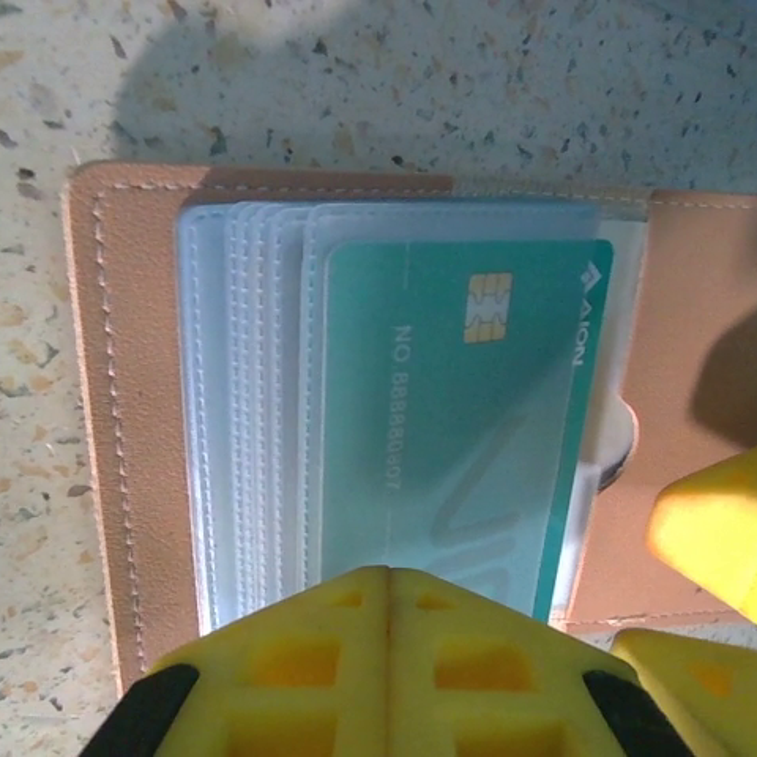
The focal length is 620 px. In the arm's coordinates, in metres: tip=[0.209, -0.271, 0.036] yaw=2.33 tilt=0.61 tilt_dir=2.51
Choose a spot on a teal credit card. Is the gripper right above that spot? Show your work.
Teal credit card: at (459, 426)
Where the gripper would land: (354, 568)
Gap right in the image ≈ 0.019 m
Gap up in the image ≈ 0.022 m
Image right, in the arm's axes = (cos(yaw), sin(yaw)) = (cos(2.33), sin(2.33)) = (-0.688, 0.725)
Image up, in the arm's axes = (-sin(yaw), cos(yaw)) = (-0.725, -0.688)
Move = gap right × image right + gap up × image up = 0.019 × (-0.688, 0.725) + 0.022 × (-0.725, -0.688) = (-0.029, -0.001) m
Goal = tip + move = (0.209, -0.271) + (-0.029, -0.001) = (0.180, -0.272) m
Length of the move = √((-0.029)² + (-0.001)²) = 0.029 m
Lined up (within 0.02 m)? 0.029 ≥ 0.02, so no
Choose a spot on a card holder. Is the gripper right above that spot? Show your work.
Card holder: at (128, 442)
Where the gripper would land: (354, 568)
Gap right in the image ≈ -0.029 m
Gap up in the image ≈ 0.028 m
Image right, in the arm's axes = (cos(yaw), sin(yaw)) = (cos(2.33), sin(2.33)) = (-0.688, 0.725)
Image up, in the arm's axes = (-sin(yaw), cos(yaw)) = (-0.725, -0.688)
Move = gap right × image right + gap up × image up = -0.029 × (-0.688, 0.725) + 0.028 × (-0.725, -0.688) = (0.000, -0.040) m
Goal = tip + move = (0.209, -0.271) + (0.000, -0.040) = (0.209, -0.311) m
Length of the move = √(0.000² + (-0.040)²) = 0.040 m
Lined up (within 0.02 m)? 0.040 ≥ 0.02, so no
